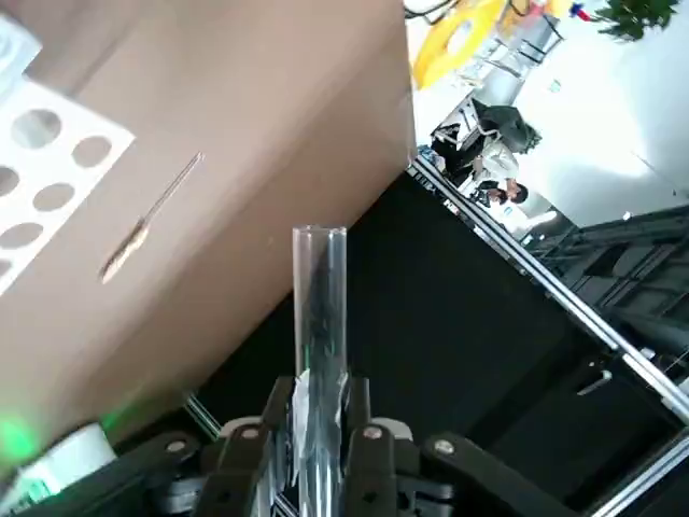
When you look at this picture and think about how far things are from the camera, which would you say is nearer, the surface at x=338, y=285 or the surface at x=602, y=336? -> The surface at x=338, y=285.
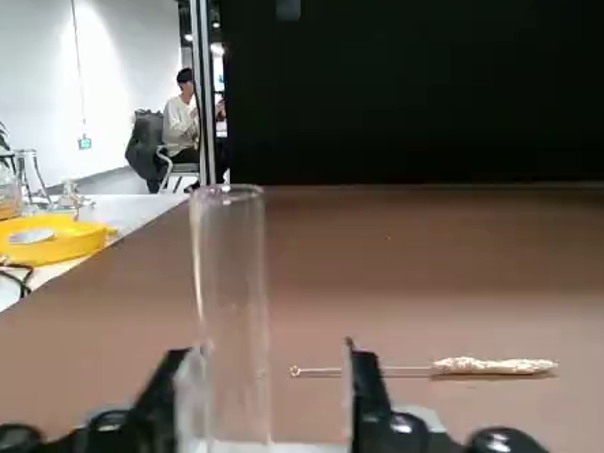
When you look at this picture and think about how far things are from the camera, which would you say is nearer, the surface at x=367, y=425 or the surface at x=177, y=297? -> The surface at x=367, y=425.
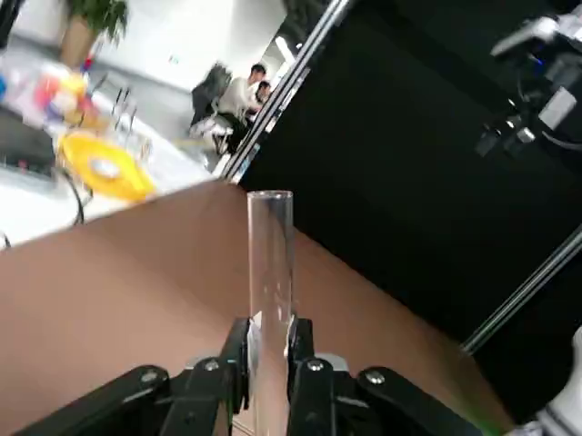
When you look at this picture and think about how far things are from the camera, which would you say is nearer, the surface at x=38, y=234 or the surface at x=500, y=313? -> The surface at x=38, y=234.
